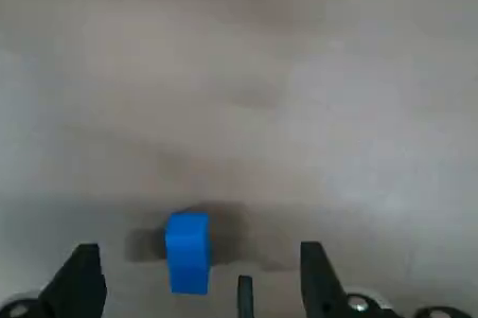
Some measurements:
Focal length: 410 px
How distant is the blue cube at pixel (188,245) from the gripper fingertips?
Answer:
0.045 meters
